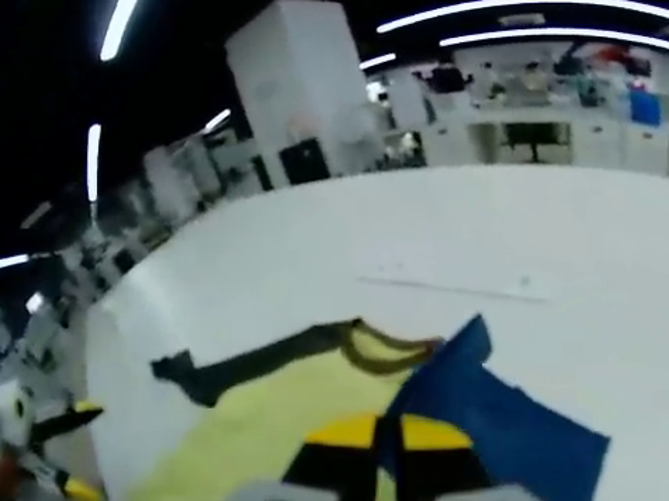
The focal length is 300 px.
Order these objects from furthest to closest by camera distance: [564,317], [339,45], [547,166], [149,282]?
[339,45]
[149,282]
[547,166]
[564,317]

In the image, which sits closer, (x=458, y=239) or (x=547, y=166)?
(x=458, y=239)

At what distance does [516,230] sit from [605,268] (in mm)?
185

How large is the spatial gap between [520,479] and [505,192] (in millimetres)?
625

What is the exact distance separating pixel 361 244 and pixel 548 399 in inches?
17.95

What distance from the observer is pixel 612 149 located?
1241 mm

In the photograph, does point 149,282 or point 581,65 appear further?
point 581,65

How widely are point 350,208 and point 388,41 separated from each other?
5748 mm

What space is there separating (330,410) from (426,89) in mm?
2550

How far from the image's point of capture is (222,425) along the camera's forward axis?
0.297 metres

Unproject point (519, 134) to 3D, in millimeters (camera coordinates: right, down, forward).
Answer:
(1824, -1263, 2427)

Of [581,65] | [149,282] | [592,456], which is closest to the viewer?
[592,456]

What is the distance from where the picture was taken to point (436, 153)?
7.101ft

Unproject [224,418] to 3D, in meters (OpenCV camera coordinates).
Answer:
(-0.145, 0.201, 0.305)

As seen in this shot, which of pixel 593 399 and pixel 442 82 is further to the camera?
pixel 442 82

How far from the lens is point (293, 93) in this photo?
2.607 metres

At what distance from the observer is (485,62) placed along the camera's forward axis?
4.525 metres

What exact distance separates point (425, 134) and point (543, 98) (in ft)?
5.205

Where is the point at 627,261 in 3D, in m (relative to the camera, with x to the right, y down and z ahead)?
(0.426, 0.003, 0.273)

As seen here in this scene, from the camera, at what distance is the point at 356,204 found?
85.2 cm

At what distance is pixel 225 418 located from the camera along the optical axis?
0.305 metres

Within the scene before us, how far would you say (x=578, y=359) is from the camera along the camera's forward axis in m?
0.207

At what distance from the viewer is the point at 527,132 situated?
7.775 feet
